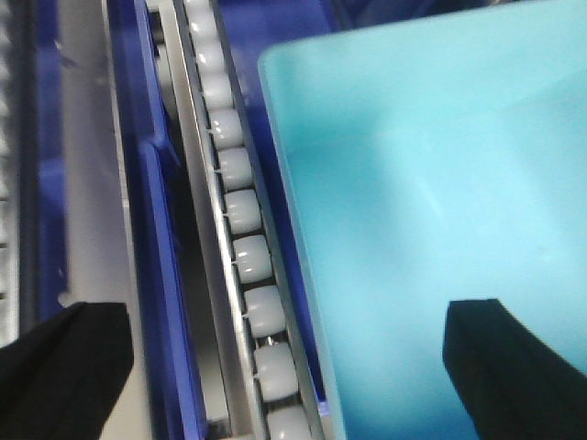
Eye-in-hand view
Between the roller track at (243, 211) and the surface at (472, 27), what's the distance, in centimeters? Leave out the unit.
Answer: 17.6
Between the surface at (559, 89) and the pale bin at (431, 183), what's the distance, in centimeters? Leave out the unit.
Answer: 11.8
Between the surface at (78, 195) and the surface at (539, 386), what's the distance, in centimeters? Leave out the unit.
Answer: 27.7
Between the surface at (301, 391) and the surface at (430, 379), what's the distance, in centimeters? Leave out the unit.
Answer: 7.9
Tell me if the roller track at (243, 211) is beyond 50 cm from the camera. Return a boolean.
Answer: False
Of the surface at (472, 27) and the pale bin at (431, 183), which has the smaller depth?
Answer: surface at (472, 27)
